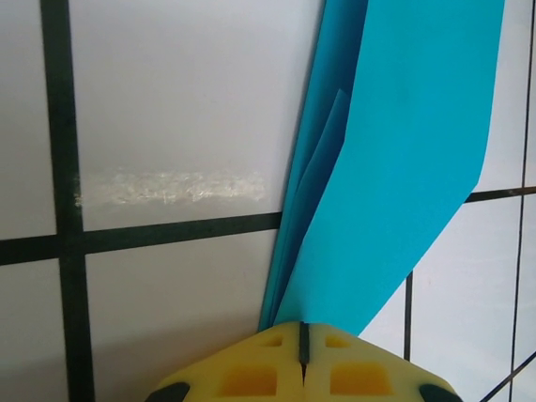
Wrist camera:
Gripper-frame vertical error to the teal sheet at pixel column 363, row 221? 0.021 m up
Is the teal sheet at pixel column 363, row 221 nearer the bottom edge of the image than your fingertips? No
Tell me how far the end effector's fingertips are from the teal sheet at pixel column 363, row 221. About 0.037 m
